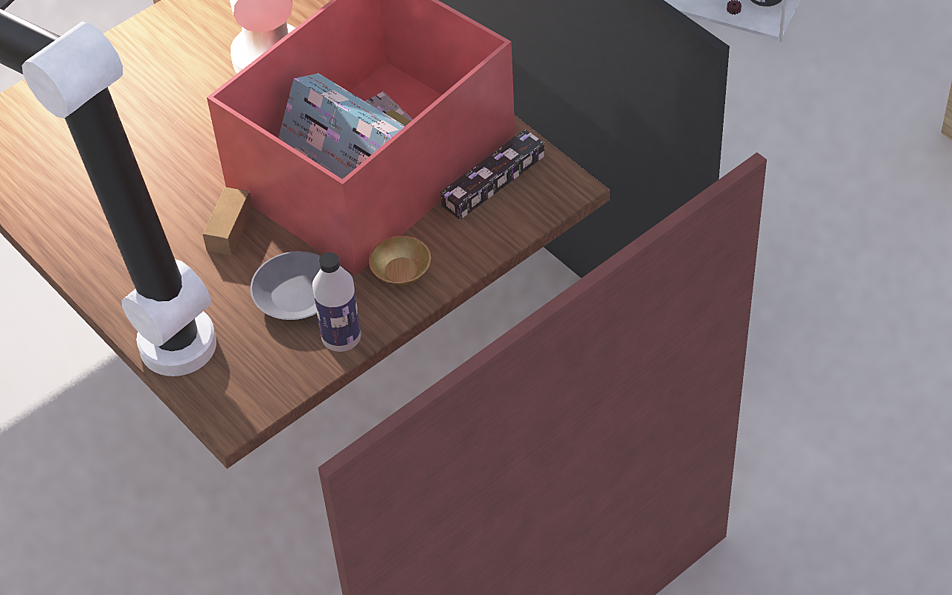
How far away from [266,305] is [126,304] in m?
0.241

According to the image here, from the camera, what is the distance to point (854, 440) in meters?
3.747

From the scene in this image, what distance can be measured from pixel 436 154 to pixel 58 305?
1258mm

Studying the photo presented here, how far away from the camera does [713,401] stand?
126.28 inches

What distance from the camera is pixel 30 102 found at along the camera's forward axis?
340.1 cm

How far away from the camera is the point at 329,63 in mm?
3286

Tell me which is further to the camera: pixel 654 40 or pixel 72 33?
pixel 654 40

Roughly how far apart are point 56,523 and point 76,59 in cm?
136.8

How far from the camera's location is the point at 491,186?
3195 mm

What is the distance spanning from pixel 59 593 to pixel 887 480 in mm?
1586

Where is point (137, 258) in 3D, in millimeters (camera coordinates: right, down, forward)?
(-499, -58, 2842)

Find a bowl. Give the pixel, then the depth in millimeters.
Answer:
(399, 259), 3129 millimeters

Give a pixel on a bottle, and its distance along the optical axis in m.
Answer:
(336, 305), 2.932 m

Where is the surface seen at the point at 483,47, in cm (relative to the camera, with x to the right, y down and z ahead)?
(1.3, -41.3, 318.0)

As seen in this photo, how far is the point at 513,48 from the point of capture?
3717mm

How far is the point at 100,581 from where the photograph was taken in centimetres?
362.3

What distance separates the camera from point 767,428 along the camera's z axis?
148.62 inches

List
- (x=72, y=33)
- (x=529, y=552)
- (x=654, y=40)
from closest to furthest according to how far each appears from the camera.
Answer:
(x=72, y=33) < (x=529, y=552) < (x=654, y=40)

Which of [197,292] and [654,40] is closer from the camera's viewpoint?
[197,292]
